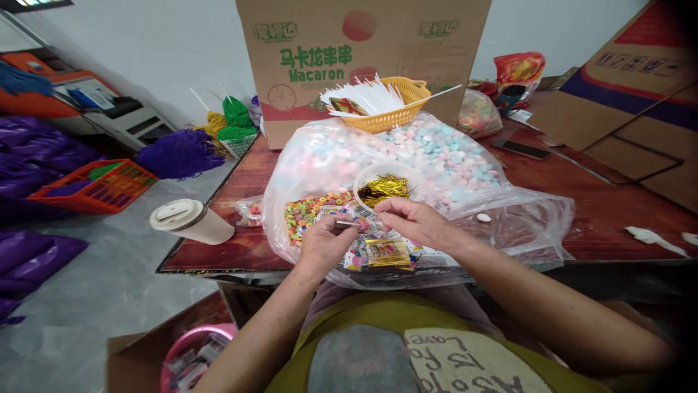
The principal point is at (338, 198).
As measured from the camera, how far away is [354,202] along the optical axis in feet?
1.416

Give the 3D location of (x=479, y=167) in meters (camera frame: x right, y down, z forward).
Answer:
(0.389, -0.113, 0.473)

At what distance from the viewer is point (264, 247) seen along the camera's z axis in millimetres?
401

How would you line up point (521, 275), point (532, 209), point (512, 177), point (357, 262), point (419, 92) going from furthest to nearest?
point (512, 177) → point (419, 92) → point (532, 209) → point (357, 262) → point (521, 275)

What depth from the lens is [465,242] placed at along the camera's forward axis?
186 mm

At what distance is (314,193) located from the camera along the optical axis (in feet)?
1.473

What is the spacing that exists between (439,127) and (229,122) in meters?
1.859

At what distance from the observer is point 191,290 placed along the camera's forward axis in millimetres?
1011

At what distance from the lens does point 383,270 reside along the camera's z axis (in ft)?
1.103

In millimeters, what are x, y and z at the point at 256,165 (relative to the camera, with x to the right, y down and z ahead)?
(-314, -163, 650)

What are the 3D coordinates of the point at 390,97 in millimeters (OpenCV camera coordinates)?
(144, -371, 476)

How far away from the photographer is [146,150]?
165.8 cm

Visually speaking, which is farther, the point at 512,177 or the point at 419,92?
the point at 512,177

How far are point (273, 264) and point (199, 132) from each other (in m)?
2.163

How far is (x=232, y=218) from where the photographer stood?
1.597 feet

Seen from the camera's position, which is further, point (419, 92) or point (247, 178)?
point (247, 178)

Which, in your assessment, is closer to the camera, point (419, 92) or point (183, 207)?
point (183, 207)

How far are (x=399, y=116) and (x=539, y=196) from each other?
0.358 m

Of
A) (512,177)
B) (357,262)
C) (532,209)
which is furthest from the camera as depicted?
(512,177)

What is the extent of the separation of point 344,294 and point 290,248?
0.221 m

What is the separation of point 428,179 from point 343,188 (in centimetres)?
22.1

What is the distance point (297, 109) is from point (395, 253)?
2.260 feet

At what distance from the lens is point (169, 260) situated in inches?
16.24
